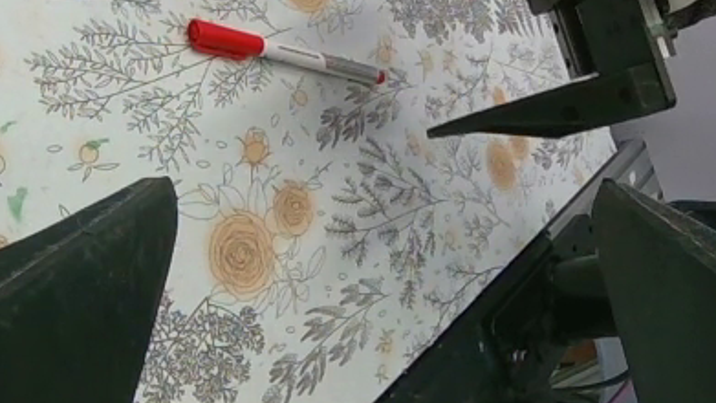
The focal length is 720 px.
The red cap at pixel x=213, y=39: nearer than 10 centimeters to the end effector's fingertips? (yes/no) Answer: no
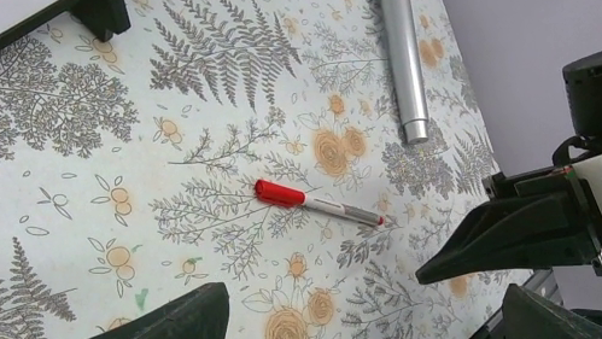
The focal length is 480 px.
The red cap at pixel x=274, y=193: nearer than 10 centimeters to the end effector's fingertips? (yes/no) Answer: no
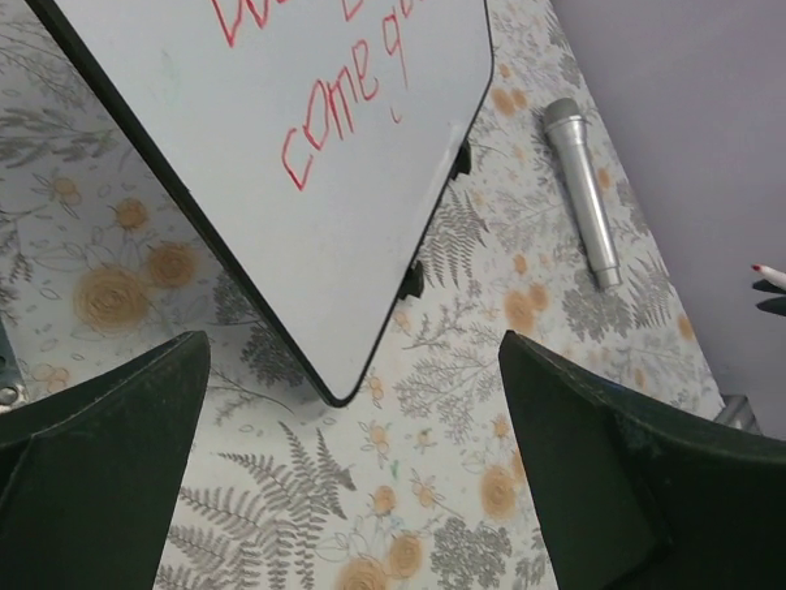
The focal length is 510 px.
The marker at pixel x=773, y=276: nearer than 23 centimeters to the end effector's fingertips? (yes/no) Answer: no
